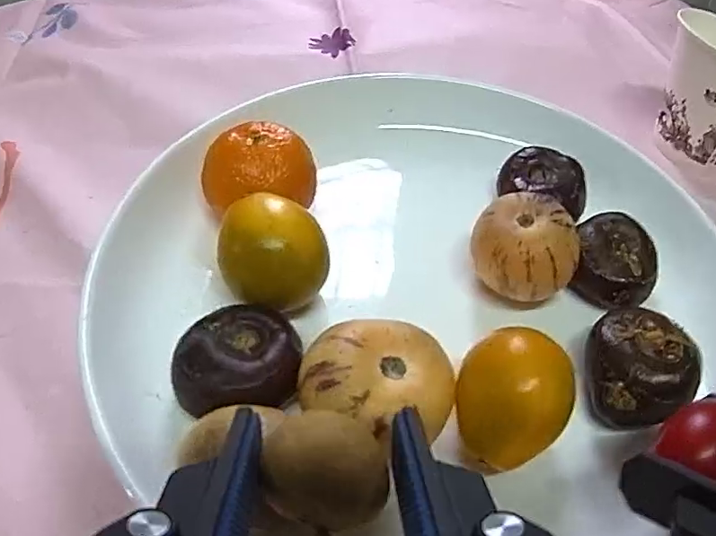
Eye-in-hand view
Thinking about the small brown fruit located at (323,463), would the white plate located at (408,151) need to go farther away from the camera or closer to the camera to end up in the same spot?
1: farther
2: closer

2: closer

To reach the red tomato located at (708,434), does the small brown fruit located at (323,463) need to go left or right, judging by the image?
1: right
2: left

1: right

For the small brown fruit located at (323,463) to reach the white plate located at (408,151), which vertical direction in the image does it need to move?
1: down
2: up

2: up

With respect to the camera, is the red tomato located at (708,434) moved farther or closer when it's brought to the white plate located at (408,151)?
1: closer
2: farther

2: farther

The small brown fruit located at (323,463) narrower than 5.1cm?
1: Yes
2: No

1: Yes

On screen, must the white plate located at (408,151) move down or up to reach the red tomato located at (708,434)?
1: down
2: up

1: down

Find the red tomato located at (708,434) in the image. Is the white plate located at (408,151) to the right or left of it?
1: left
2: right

1: left

